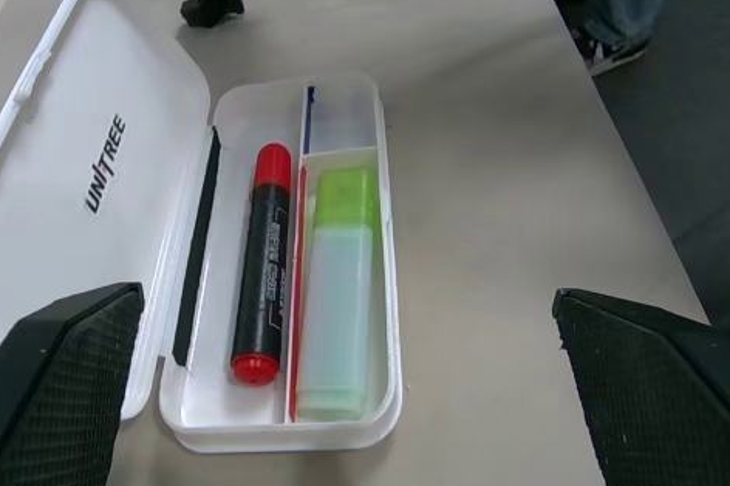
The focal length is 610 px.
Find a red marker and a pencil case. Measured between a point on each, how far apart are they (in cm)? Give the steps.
Red marker: pixel (260, 263), depth ≈ 22.5 cm
Pencil case: pixel (127, 186), depth ≈ 20.9 cm
Gap in the image plane ≈ 5.2 cm
Depth gap = 22.5 - 20.9 = 1.6 cm
Total distance = sqrt(gap in the image plane^2 + depth gap^2) = sqrt(5.2^2 + 1.6^2) = 5.4 cm
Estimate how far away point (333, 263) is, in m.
0.222
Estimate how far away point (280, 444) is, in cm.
20.3
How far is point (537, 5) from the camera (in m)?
0.339
